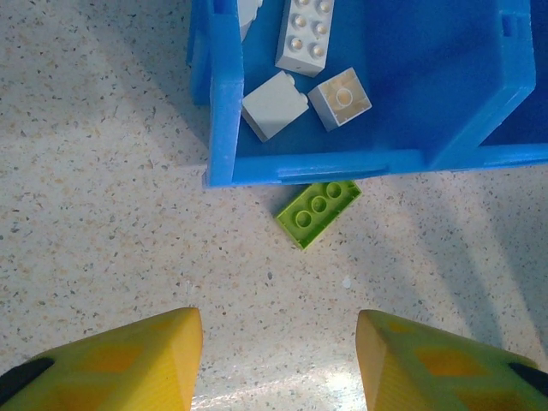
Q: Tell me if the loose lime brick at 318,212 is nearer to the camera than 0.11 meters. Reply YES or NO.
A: NO.
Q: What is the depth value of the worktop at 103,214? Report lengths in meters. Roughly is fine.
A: 0.21 meters.
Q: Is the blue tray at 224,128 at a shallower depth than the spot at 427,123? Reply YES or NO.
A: YES.
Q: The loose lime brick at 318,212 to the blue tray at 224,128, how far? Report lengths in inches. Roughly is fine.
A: 5 inches.
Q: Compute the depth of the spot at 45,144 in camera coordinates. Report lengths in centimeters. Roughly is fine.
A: 20 centimeters.
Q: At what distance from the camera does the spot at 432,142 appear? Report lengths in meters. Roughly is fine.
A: 0.21 meters.
